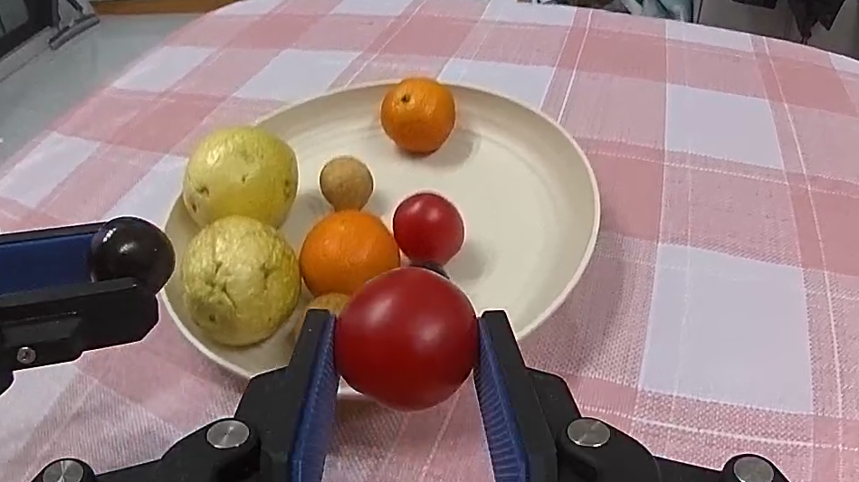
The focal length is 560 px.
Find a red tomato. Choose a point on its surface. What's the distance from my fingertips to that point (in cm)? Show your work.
Where the fingertips would meet: pixel (407, 342), depth ≈ 12.9 cm
Red tomato: pixel (405, 337), depth ≈ 10.5 cm
Forward = object depth − fingertip depth = 10.5 − 12.9 = -2.4 cm
Right of the fingertips ≈ 0.0 cm
Down from the fingertips ≈ -0.8 cm
Total distance = √(forward² + right² + down²) = √((-2.4)² + 0.0² + (-0.8)²) = 2.5 cm
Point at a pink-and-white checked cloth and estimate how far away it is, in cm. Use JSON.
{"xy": [793, 288], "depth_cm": 19.4}
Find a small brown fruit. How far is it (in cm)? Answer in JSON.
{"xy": [345, 178], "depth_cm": 25.7}
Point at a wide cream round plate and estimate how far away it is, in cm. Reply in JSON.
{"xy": [521, 186], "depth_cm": 26.3}
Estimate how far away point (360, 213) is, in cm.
22.1
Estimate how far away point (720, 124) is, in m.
0.289
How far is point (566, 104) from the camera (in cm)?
32.4
